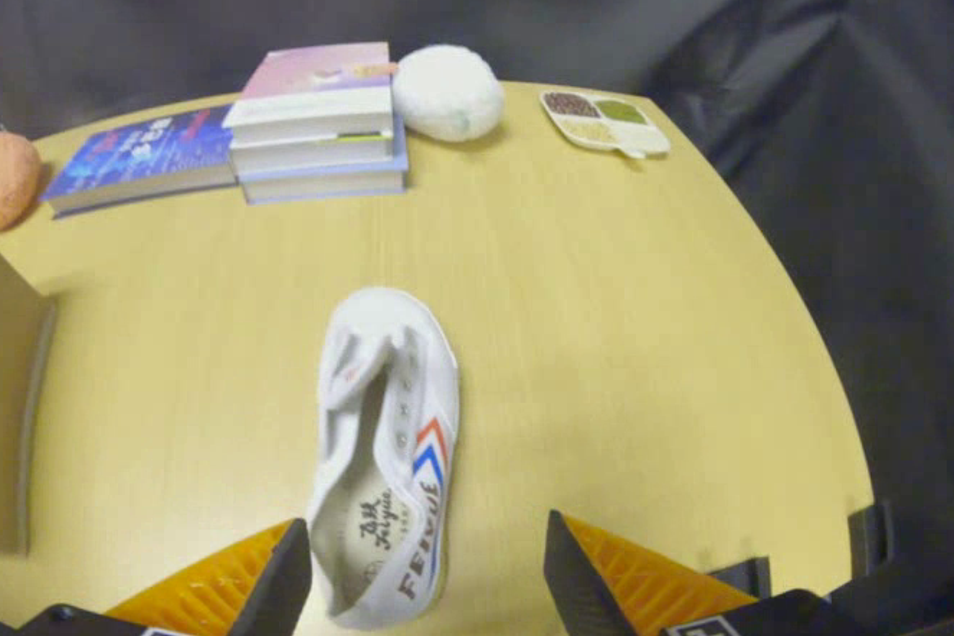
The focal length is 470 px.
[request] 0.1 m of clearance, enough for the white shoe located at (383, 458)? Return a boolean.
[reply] true
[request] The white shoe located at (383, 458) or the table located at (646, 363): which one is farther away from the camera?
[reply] The table is further.
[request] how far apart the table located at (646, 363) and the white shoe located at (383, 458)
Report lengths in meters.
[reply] Around 0.227 m.
